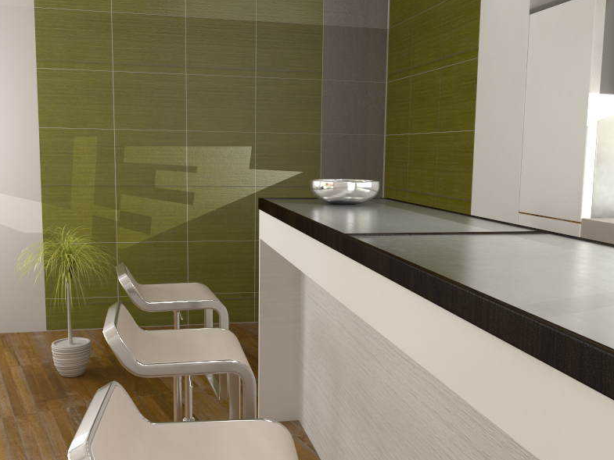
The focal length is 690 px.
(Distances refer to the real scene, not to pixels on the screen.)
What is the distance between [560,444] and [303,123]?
466 centimetres

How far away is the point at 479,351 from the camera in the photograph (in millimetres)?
1140

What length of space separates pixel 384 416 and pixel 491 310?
1235mm

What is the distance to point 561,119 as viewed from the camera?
3.22 metres

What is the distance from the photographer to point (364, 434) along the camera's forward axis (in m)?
2.44

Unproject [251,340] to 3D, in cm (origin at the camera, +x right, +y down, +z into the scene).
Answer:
(-40, 80, 500)

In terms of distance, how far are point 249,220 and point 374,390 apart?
323 cm

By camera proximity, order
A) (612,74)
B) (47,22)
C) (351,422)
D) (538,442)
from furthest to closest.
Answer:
(47,22)
(612,74)
(351,422)
(538,442)

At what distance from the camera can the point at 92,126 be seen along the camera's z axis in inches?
200

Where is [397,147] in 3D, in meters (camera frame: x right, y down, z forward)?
(0.69, -0.63, 5.32)

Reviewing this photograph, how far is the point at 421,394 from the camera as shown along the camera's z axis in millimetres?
1921

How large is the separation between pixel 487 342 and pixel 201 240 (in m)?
4.38

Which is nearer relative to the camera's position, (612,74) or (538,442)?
(538,442)

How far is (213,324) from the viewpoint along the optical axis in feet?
17.8

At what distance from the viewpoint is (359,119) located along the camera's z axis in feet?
18.1

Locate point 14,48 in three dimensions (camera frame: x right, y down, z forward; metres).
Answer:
(-2.05, -1.27, 4.91)

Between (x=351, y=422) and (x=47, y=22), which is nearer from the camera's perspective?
(x=351, y=422)

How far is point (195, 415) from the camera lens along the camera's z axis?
3.57 meters

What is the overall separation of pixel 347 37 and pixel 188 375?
395 centimetres

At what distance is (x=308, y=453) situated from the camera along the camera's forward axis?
3.13 meters

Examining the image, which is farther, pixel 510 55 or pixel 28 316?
pixel 28 316

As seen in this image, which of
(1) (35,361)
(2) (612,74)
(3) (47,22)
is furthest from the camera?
(3) (47,22)

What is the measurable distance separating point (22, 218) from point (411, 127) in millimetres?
2894
